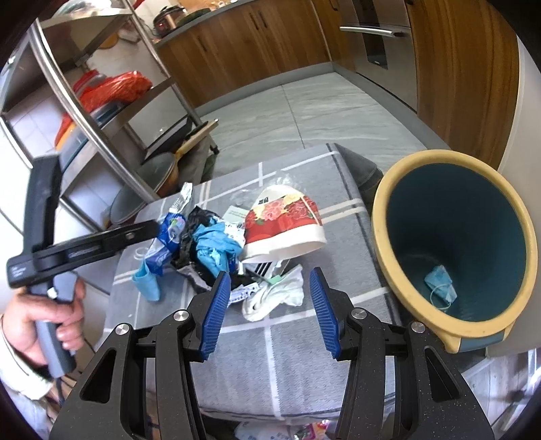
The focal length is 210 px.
Question: The surface at 302,65 is how far from the camera (mm)? No need to be exact. Return JSON.
Answer: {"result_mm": 1229}

Question: Of the two, the surface at 259,261 and the surface at 337,216, which one is farther back? Return JSON.
Answer: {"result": "surface at 337,216"}

Question: What's the range from the camera to the surface at 296,311 (mm)? No need to be exact. Return JSON.
Answer: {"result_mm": 214}

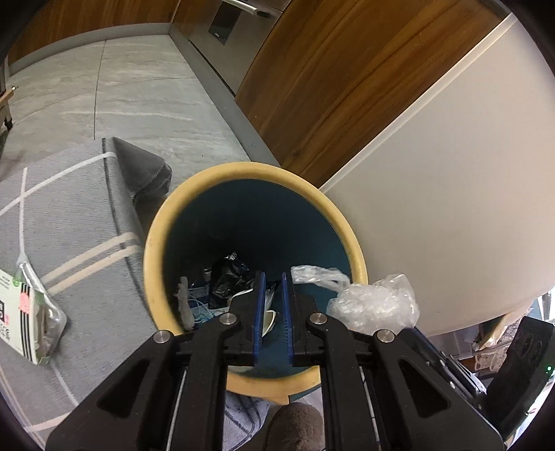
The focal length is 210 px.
Question: The surface at 224,142 is how far from the camera (mm)? No need to be exact. Return JSON.
Answer: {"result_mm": 620}

Question: Of the two, the surface at 358,172 and the surface at 398,289, which one is farther back? Return JSON.
Answer: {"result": "surface at 358,172"}

Question: What's the range from the camera to the surface at 166,241 (mm)? No need to be exact. Return JSON.
Answer: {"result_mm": 169}

